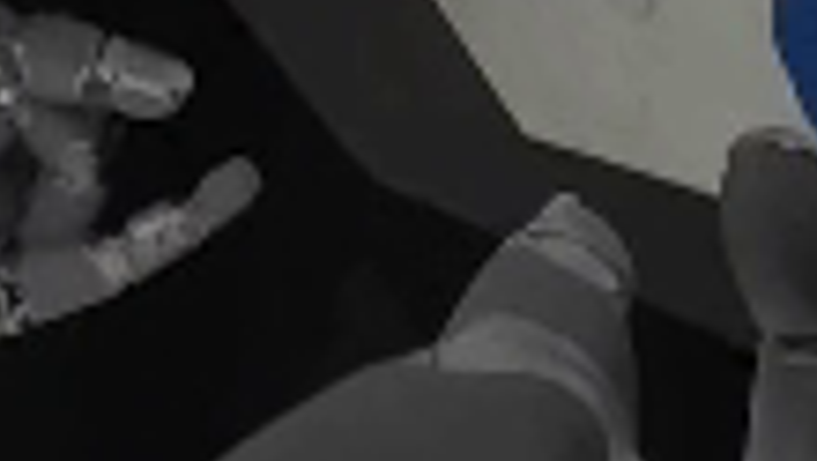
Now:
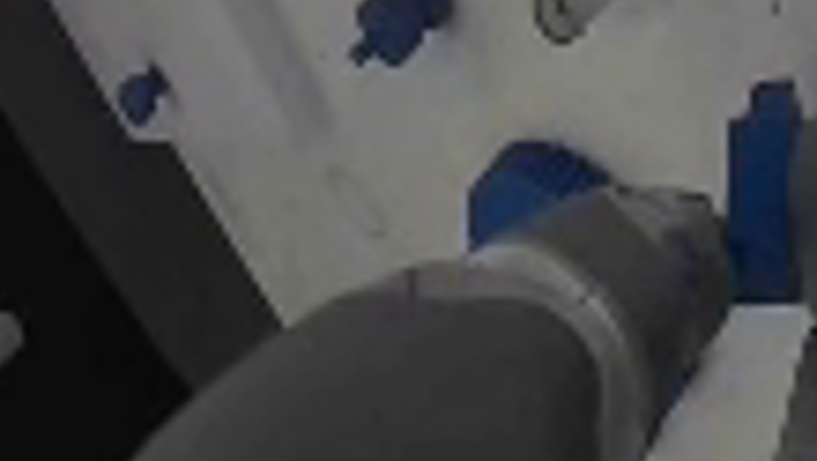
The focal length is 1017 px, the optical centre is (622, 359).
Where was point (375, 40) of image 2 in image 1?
out of view
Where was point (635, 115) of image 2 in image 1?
out of view
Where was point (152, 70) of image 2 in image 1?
out of view
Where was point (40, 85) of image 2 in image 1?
out of view
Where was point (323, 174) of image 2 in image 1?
out of view
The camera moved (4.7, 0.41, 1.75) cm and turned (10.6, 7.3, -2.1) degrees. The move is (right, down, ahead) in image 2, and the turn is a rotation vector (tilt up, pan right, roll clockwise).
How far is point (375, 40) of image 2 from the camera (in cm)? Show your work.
Same point in image 1: out of view, so can't triangulate
Depth by eye ≈ 21.1 cm
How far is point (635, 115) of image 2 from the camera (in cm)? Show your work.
Same point in image 1: out of view, so can't triangulate
Depth by eye ≈ 20.2 cm
